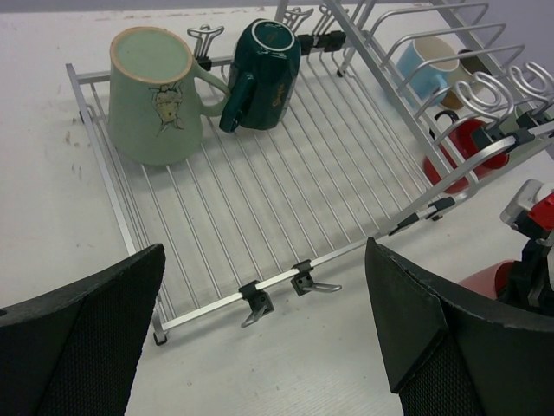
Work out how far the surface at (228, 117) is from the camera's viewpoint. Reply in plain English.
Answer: It's roughly 15.0 in from the lens.
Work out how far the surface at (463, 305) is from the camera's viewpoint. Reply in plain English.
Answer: It's roughly 3.1 in from the lens.
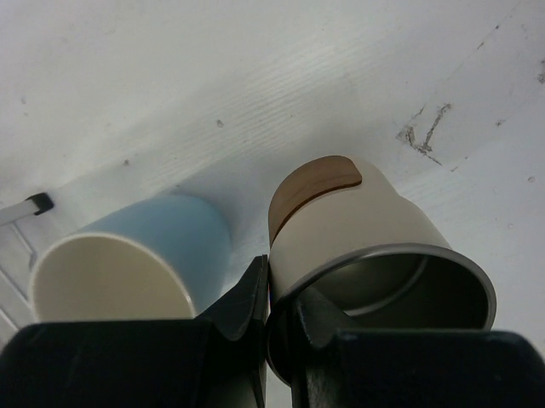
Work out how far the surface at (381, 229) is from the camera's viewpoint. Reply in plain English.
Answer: It's roughly 3.8 in from the lens.
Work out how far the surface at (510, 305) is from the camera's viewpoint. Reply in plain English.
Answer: It's roughly 9.4 in from the lens.
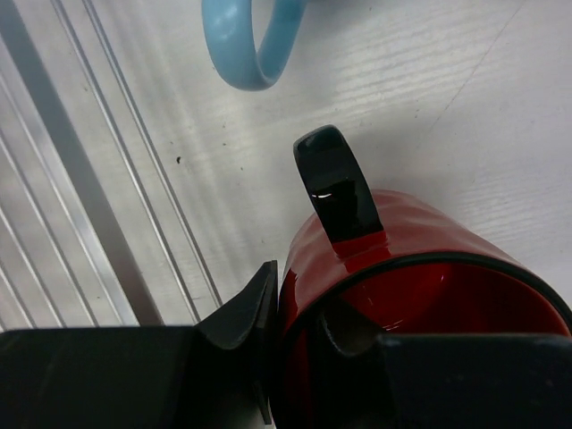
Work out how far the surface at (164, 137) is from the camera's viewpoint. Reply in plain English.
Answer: It's roughly 8.3 in from the lens.
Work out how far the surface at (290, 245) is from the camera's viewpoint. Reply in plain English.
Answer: It's roughly 8.2 in from the lens.
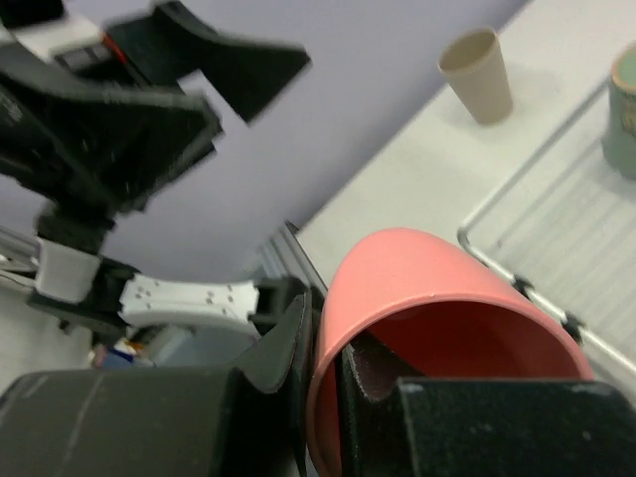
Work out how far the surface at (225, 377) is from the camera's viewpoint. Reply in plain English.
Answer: It's roughly 1.4 in from the lens.
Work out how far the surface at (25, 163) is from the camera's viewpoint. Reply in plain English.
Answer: It's roughly 10.7 in from the lens.
